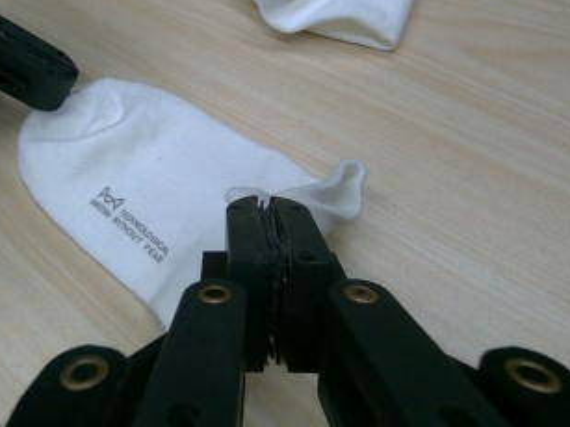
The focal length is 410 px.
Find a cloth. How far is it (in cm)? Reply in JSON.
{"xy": [351, 12], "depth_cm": 18.9}
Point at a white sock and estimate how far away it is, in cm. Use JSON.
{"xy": [136, 168], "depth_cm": 18.0}
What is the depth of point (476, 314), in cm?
13.5
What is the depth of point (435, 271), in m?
0.143
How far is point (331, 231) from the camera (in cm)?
15.1
